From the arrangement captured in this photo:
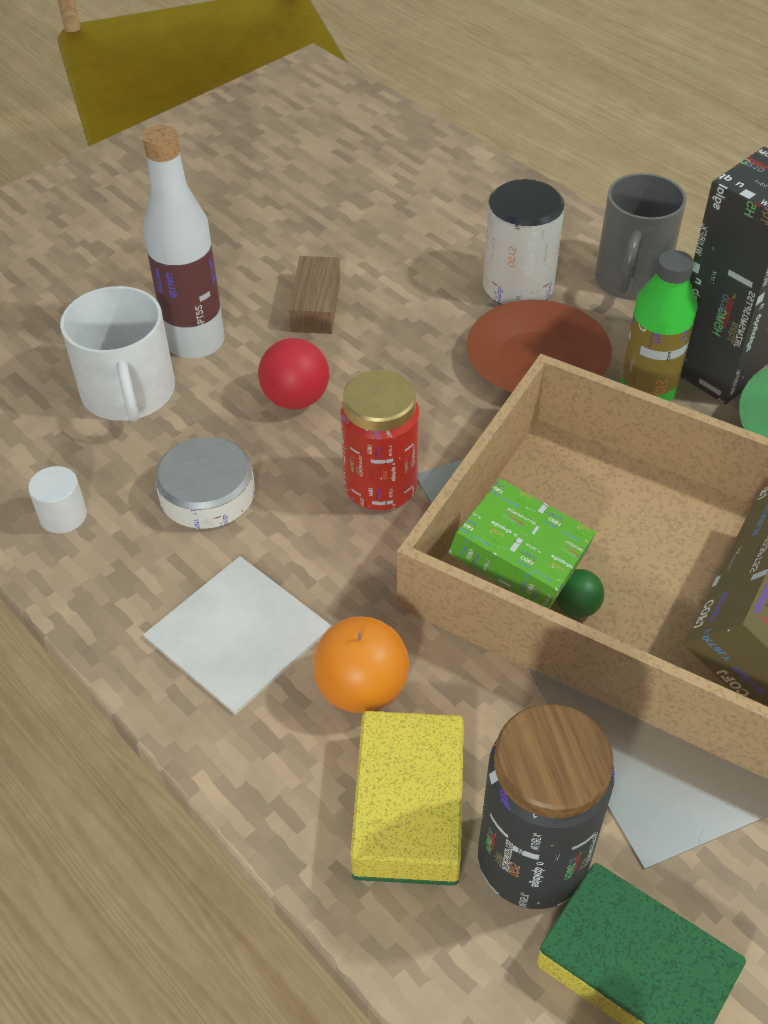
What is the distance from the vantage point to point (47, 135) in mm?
2617

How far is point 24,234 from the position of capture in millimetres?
1306

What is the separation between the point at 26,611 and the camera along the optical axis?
0.979m

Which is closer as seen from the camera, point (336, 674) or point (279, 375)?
point (336, 674)

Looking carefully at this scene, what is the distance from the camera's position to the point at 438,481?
1.064 meters

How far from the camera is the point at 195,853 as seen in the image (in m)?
1.540

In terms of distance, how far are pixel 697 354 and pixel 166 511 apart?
1.686ft

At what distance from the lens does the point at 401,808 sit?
82.2 cm

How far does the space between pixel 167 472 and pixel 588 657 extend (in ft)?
1.302

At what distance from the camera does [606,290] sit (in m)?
1.233

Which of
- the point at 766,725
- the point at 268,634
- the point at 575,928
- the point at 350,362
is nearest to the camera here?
the point at 575,928

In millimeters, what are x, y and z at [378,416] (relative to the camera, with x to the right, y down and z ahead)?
(-4, -77, 958)

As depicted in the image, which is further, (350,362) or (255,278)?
(255,278)

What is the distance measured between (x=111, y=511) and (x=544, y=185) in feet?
1.730

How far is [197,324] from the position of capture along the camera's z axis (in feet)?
3.751

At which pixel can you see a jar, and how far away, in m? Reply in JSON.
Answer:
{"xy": [544, 804], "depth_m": 0.700}

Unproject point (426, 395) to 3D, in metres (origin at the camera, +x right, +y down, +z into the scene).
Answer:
(0.041, -0.112, 1.138)

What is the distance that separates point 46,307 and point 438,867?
28.75 inches
